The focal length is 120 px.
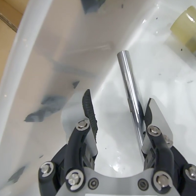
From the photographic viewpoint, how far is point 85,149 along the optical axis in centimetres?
7.9

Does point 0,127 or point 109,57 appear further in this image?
point 109,57

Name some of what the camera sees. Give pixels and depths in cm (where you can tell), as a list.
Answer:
- shiny metal rod (129, 88): 12.5 cm
- clear bin (20, 34)

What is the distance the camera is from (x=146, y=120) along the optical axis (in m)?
0.106

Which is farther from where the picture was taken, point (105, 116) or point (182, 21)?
point (105, 116)

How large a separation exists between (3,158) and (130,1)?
0.610 feet

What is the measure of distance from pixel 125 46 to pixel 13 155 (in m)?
0.160

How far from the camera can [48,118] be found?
0.402ft

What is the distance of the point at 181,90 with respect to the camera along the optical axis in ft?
0.358

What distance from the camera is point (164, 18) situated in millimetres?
114

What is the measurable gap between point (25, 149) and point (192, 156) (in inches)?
6.80

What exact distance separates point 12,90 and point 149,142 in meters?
0.098

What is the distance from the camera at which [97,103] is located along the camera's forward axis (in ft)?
0.512

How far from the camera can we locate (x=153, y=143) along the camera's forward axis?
7.4 centimetres

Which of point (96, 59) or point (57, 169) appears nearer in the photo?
point (57, 169)

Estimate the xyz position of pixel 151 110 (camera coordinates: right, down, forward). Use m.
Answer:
(0.049, 0.012, 0.103)

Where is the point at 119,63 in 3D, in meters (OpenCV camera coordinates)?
(0.024, -0.038, 0.131)

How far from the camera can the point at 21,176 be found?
15.1 centimetres
